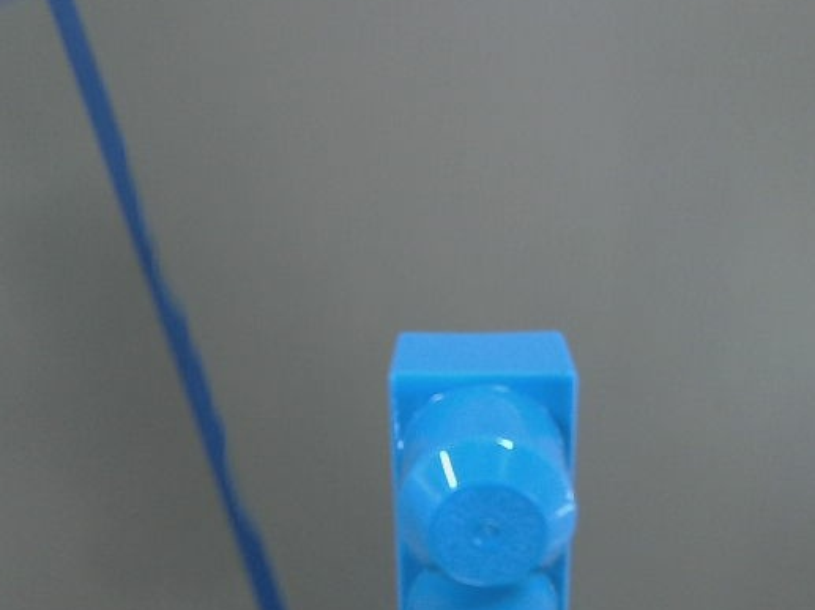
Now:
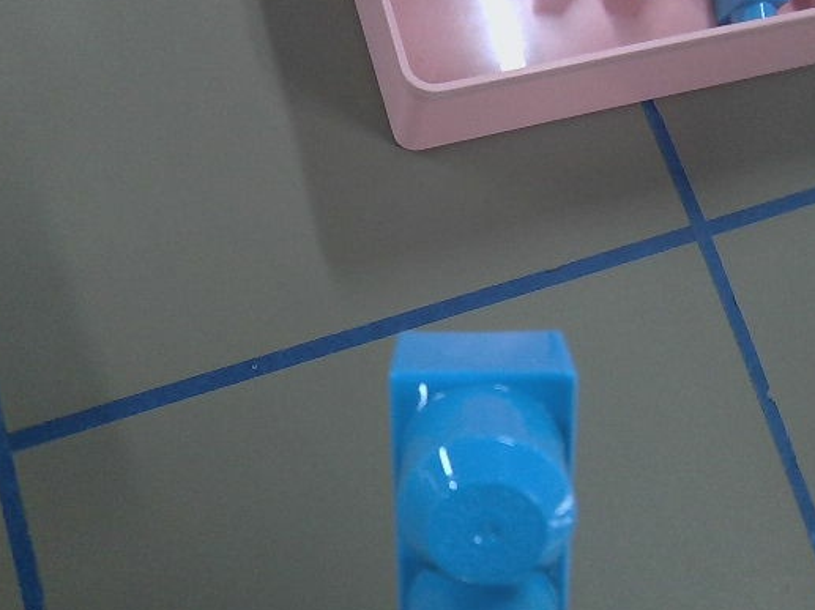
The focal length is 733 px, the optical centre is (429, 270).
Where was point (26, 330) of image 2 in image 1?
out of view
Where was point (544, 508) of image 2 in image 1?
moved
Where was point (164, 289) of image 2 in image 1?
out of view
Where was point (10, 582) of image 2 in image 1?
[83, 136]
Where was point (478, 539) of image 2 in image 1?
moved
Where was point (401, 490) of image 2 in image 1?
moved
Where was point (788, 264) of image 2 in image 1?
out of view
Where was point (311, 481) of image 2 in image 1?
[434, 23]
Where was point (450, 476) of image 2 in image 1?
moved
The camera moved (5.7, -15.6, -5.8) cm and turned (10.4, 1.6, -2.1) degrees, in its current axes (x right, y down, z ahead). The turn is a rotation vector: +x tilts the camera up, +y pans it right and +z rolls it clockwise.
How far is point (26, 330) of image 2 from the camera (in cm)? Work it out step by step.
Same point in image 1: out of view, so can't triangulate
Estimated depth: about 37.6 cm
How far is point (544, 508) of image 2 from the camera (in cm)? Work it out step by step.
Same point in image 1: it moved, so can't triangulate
Estimated depth: about 12.7 cm
